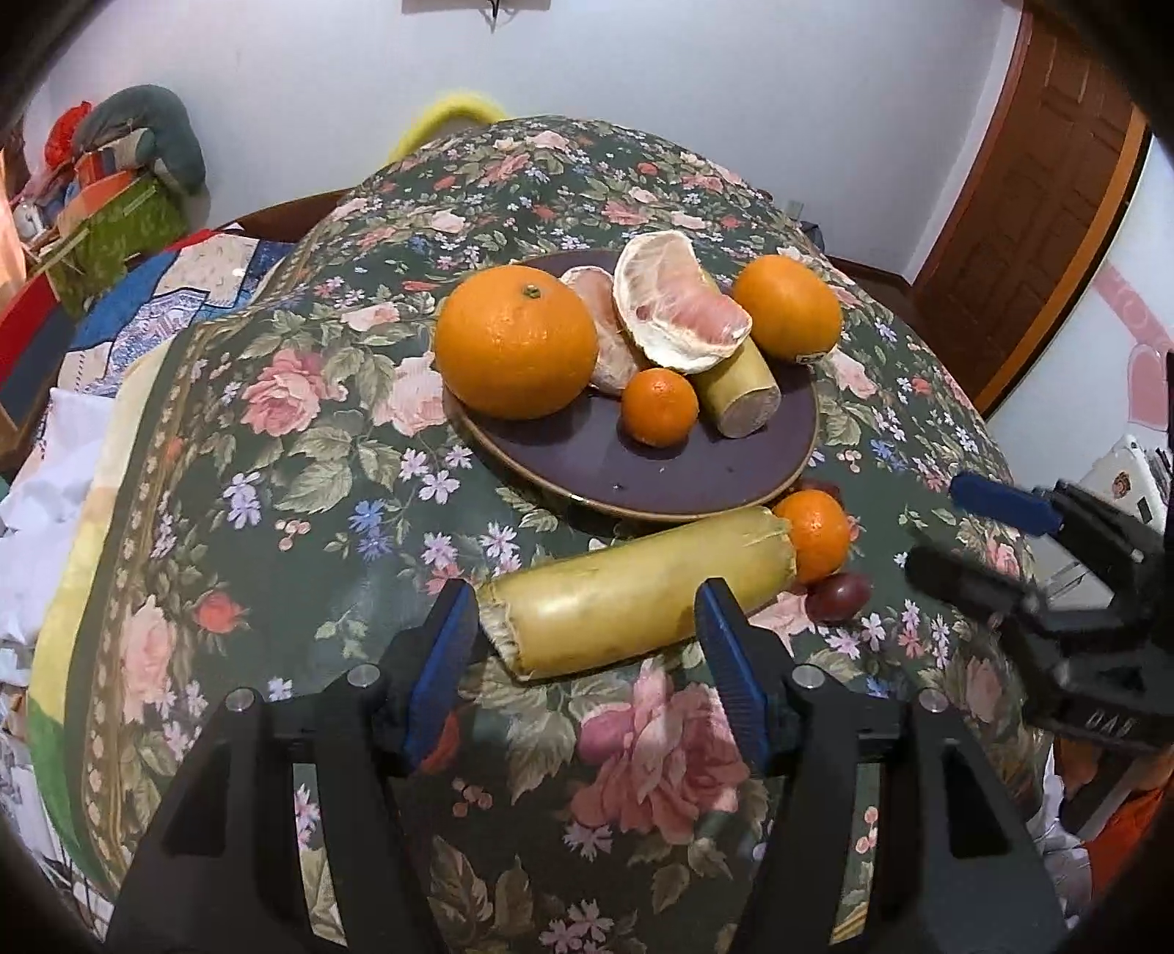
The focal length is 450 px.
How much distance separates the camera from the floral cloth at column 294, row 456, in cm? That's 16 cm.
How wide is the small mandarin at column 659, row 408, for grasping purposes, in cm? About 3 cm, judging by the image.
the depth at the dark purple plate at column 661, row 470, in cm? Roughly 19 cm.
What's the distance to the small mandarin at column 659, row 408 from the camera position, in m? The small mandarin at column 659, row 408 sits about 0.18 m away.
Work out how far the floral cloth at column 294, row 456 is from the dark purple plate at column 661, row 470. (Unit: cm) About 16 cm.
